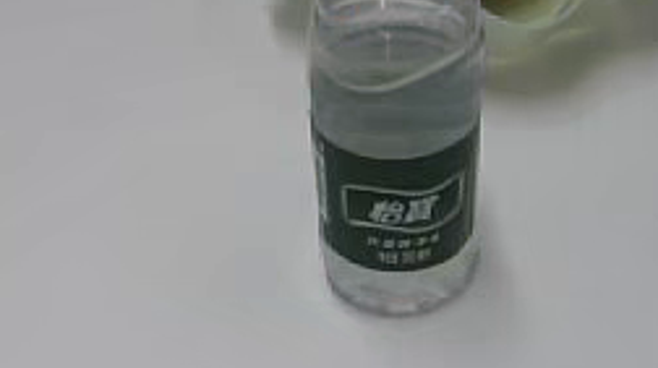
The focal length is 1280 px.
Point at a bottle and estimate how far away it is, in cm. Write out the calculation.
Pixel: (398, 11)
Endpoints: (312, 63), (481, 63)
Size in the image = 481 - 312 = 169 px
Actual size ≈ 5.5 cm
Distance from the camera = focal length · actual size / size in the image = 1280 · 5.5 / 169 = 41.7 cm
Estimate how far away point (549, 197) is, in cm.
51.9
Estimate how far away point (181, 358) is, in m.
0.473
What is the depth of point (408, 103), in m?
0.411
